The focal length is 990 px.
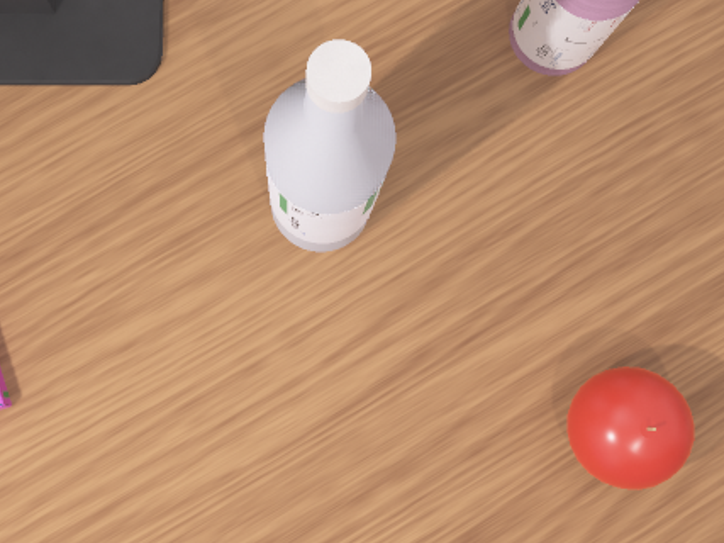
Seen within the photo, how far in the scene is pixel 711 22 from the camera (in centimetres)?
79.4

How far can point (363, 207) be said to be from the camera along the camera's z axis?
0.622m

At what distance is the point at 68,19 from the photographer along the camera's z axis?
2.457 ft

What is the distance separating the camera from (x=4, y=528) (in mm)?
706

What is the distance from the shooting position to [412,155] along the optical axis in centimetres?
76.3

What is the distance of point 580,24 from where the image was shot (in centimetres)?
67.8

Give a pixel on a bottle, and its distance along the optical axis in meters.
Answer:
(328, 150), 0.524 meters

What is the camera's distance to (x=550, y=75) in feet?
2.556
